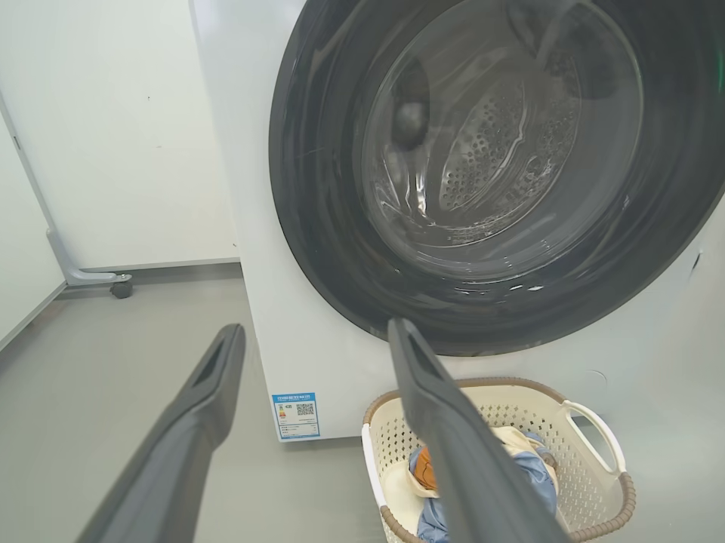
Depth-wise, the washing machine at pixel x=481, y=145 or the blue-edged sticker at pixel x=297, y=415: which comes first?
The washing machine.
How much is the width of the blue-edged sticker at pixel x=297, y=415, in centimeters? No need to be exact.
6 cm.
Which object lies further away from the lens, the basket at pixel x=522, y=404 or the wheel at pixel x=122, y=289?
The wheel.
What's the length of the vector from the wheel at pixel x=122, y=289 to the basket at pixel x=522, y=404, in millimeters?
1077 mm.
